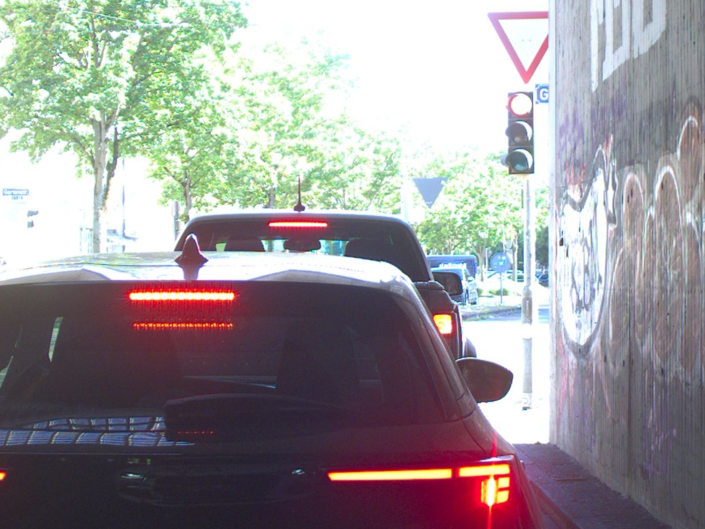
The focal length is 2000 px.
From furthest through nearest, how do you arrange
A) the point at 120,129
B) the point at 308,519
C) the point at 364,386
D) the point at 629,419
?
the point at 120,129 → the point at 629,419 → the point at 364,386 → the point at 308,519

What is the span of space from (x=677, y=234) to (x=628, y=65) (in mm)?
2102

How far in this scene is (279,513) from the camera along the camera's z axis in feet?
14.1

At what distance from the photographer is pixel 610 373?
44.2 feet

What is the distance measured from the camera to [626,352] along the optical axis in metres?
12.7

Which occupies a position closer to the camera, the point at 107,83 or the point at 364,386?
the point at 364,386

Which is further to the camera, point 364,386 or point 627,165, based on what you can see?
point 627,165

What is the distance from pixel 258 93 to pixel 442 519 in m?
65.5

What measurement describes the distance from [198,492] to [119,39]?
5349 cm

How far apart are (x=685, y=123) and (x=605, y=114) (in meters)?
3.11

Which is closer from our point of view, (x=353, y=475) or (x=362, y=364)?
(x=353, y=475)

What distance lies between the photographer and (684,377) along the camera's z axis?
10730mm

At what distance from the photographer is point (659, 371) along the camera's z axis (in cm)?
1151

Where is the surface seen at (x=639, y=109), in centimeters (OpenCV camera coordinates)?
(175, -94, 1218)

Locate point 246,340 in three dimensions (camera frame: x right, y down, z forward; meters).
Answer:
(-0.26, 0.19, 4.95)

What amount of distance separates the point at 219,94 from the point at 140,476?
171 feet

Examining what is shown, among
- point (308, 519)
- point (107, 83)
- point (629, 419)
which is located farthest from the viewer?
point (107, 83)

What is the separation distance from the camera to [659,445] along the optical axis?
11.5 metres

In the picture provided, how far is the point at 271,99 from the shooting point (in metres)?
66.5

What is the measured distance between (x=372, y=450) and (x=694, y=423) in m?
6.19

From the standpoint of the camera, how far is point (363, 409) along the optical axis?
4.61 metres

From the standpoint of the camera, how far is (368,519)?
432cm

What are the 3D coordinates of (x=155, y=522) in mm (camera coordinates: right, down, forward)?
(-426, 556, 4319)
